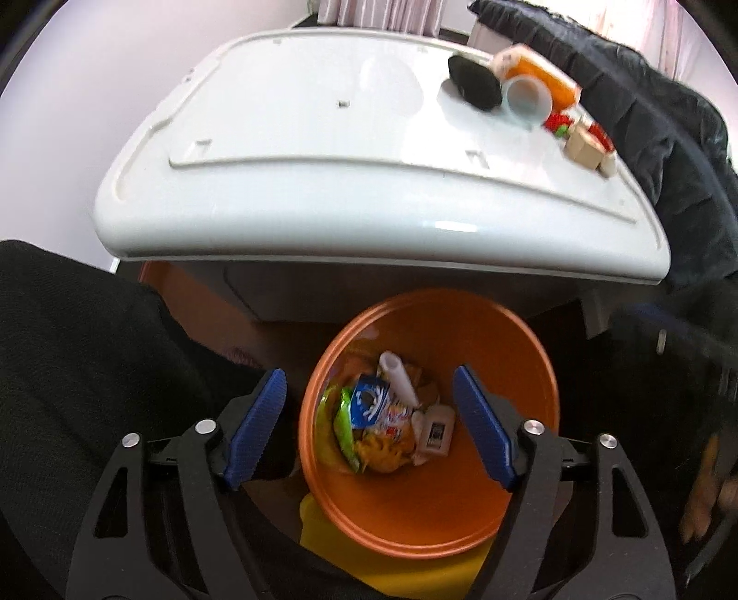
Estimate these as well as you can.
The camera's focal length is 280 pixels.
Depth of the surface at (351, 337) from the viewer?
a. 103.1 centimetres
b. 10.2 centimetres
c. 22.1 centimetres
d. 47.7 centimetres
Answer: c. 22.1 centimetres
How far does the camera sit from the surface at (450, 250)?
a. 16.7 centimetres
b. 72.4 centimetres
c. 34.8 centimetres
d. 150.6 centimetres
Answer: a. 16.7 centimetres
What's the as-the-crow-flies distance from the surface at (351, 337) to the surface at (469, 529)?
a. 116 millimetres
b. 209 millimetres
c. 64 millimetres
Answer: b. 209 millimetres
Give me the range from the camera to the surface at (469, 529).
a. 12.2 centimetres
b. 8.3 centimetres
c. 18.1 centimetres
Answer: c. 18.1 centimetres
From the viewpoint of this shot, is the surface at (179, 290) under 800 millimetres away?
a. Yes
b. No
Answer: a. Yes
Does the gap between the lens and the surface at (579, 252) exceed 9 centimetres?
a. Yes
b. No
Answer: a. Yes
